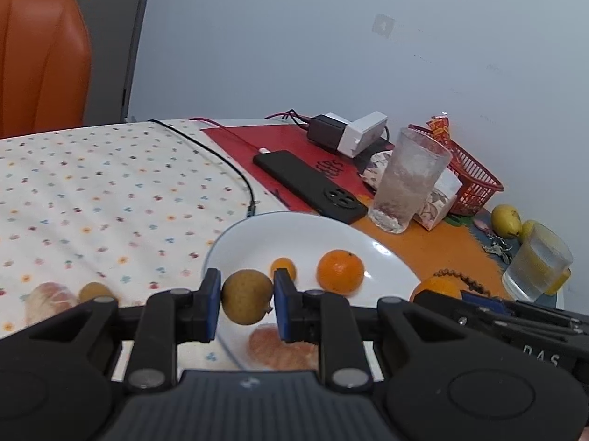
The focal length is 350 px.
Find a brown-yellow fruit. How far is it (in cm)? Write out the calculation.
Pixel: (246, 290)
Edges: (247, 269), (247, 325)
Span in pixels = 325 - 269 = 56 px
True span ~ 2.3 cm
Distance = focal length * true span / span in pixels = 350 * 2.3 / 56 = 14.4 cm
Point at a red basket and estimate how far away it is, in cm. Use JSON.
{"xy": [480, 185], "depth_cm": 48.9}
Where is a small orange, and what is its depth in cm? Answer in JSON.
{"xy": [340, 271], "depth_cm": 28.8}
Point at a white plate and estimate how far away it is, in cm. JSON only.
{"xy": [254, 241], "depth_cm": 30.3}
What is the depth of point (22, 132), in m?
0.76
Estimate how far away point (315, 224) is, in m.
0.34
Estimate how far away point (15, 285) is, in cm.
22.1
